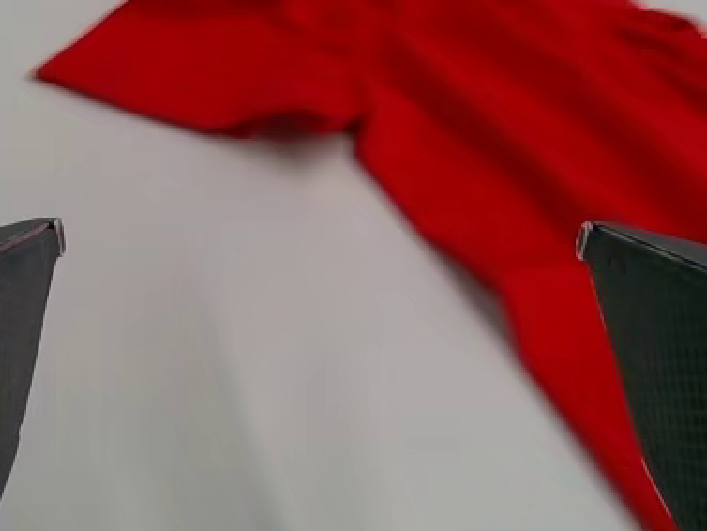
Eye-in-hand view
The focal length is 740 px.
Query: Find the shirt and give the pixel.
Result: (507, 124)
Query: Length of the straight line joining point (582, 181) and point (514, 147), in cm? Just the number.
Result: 2.7
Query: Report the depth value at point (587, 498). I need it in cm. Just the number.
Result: 18.6
